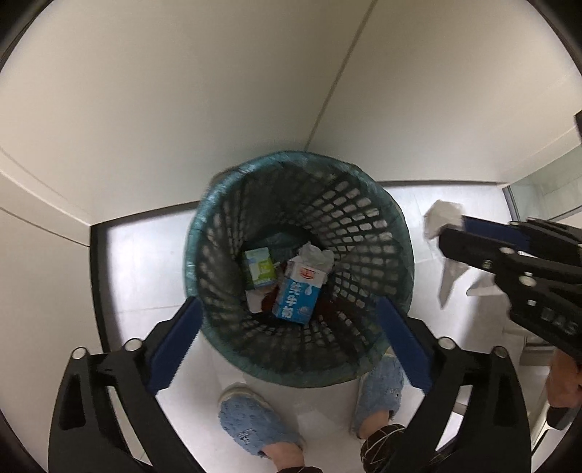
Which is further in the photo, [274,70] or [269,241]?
[269,241]

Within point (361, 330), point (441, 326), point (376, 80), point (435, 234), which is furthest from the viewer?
point (441, 326)

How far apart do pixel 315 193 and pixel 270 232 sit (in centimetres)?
15.9

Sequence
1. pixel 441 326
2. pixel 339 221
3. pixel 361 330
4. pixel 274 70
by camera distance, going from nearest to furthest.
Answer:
pixel 274 70 → pixel 361 330 → pixel 339 221 → pixel 441 326

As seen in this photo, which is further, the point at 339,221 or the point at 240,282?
the point at 240,282

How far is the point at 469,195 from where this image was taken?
0.66 m

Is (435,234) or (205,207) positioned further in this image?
(205,207)

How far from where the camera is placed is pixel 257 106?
195mm

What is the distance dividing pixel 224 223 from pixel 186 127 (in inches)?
5.19

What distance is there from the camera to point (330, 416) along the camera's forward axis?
432 mm

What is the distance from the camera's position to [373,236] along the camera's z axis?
315mm

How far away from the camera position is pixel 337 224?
0.38m

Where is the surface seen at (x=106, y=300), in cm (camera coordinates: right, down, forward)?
(-43.9, 14.7, 38.9)

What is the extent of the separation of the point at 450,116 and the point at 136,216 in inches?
25.87

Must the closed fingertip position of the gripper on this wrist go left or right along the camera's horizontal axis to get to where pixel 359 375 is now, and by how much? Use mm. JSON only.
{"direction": "right", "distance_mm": 82}

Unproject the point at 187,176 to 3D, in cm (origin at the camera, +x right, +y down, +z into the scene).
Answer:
(-14.5, -9.0, 28.9)

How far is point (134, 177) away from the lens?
0.810 ft

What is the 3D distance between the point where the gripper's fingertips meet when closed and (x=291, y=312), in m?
0.28

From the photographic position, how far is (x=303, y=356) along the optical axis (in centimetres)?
26.1

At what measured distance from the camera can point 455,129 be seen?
0.865 ft

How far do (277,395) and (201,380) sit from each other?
0.580 ft

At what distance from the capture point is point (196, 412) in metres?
0.38

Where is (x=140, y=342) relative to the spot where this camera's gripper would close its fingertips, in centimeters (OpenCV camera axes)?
(-5.7, 0.5, -6.5)

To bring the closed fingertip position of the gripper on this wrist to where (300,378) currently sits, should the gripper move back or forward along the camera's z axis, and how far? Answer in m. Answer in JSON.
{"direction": "forward", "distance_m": 0.073}

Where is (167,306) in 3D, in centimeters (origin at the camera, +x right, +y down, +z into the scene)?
(-26.6, 14.7, 42.5)

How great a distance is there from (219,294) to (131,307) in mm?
299

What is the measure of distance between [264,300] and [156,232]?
11.46 inches
